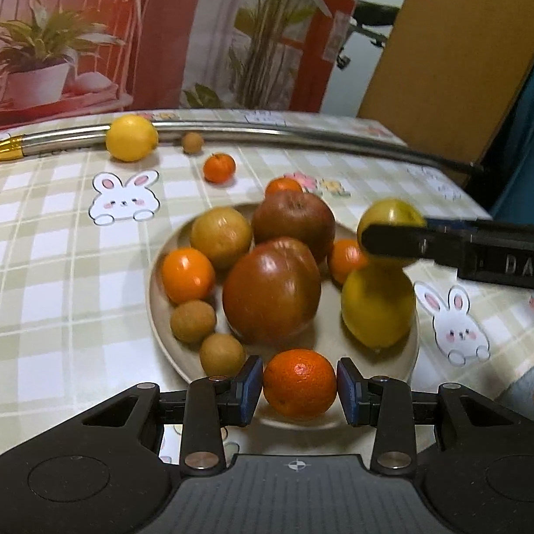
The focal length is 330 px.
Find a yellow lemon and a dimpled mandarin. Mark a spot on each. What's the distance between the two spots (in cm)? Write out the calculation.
Yellow lemon: pixel (377, 308), depth ≈ 20.2 cm
Dimpled mandarin: pixel (300, 383), depth ≈ 13.1 cm
Gap across the image ≈ 5.6 cm
Depth gap = 20.2 − 13.1 = 7.1 cm
Total distance = √(gap across the image² + depth gap²) = √(5.6² + 7.1²) = 9.0 cm
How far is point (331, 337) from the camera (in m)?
0.23
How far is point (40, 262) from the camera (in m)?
0.20
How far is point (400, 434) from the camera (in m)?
0.07
